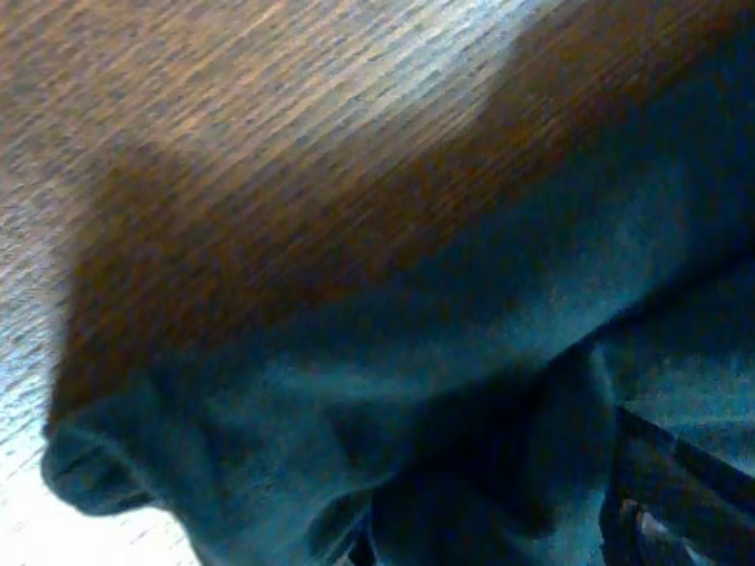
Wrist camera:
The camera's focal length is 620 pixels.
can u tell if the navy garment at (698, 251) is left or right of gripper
Should be right.

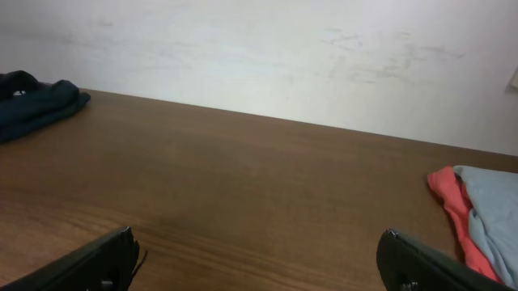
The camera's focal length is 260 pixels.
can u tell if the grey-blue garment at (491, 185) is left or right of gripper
Should be right.

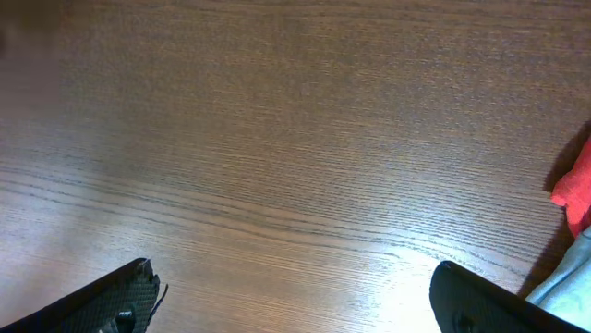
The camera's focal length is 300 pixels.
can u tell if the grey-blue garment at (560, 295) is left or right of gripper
Should be right.

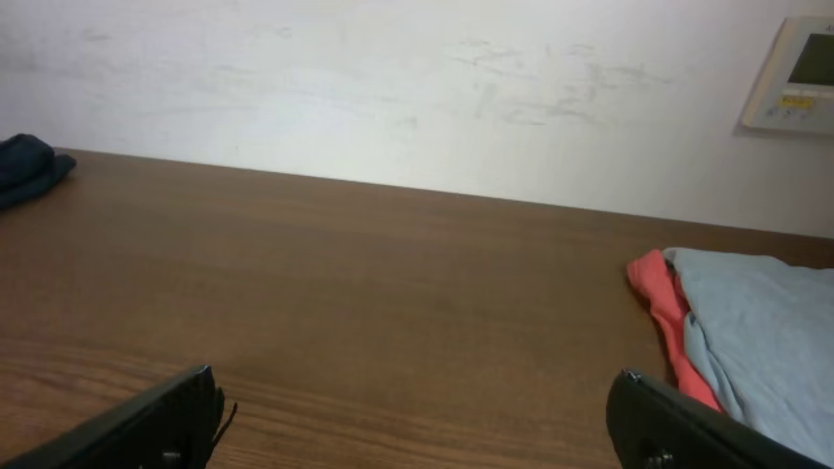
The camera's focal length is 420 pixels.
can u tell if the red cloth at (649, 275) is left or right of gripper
Should be right.

